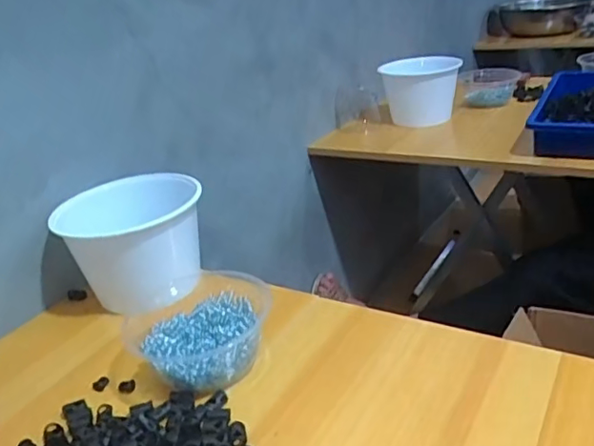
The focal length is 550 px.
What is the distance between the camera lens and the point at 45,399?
1.700 ft

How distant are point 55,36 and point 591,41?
1579 mm

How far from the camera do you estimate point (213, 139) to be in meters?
0.872

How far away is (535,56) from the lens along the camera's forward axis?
71.05 inches

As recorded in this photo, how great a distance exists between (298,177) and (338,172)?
16.04 inches

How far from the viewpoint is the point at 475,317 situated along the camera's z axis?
101.1 centimetres

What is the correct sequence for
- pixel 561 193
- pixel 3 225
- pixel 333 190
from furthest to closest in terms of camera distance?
pixel 333 190 > pixel 561 193 > pixel 3 225

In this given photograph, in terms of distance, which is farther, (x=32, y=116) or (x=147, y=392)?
(x=32, y=116)

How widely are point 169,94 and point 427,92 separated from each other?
0.583 metres

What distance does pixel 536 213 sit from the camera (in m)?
1.289

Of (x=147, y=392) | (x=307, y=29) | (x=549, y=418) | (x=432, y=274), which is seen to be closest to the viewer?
(x=549, y=418)

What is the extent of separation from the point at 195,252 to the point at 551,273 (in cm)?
64.2

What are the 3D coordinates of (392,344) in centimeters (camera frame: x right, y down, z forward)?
(9.2, 11.7, 53.1)

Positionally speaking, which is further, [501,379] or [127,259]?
[127,259]

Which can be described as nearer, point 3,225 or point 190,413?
point 190,413

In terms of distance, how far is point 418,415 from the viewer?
44.2cm

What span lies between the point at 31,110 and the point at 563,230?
3.858ft

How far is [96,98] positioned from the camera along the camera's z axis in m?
0.670

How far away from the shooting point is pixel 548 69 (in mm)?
1994

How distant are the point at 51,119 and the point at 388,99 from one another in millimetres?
733

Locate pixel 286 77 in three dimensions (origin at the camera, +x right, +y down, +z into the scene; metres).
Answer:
(-0.019, -0.267, 1.015)

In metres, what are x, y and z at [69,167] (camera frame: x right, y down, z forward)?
(-0.266, -0.065, 0.655)

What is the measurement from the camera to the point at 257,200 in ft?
3.279
